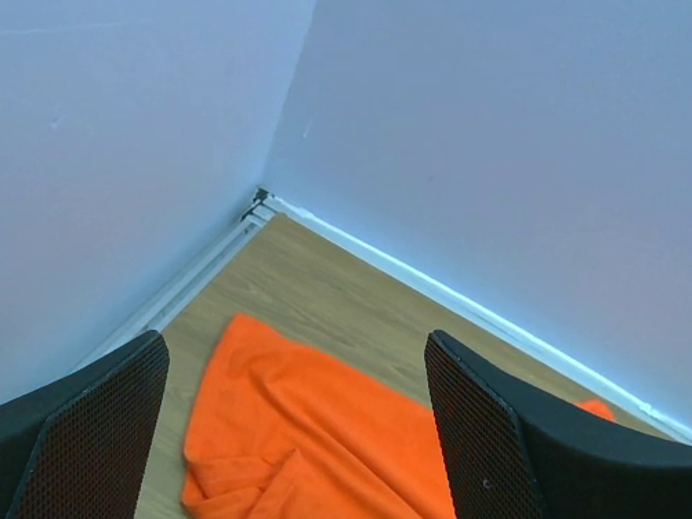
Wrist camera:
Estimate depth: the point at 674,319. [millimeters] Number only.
672
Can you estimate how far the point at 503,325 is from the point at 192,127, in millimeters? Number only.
483
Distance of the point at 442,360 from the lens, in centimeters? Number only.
13.4
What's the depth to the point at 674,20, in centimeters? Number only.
52.2
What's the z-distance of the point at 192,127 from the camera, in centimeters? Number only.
48.8
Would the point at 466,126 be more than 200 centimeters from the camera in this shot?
no
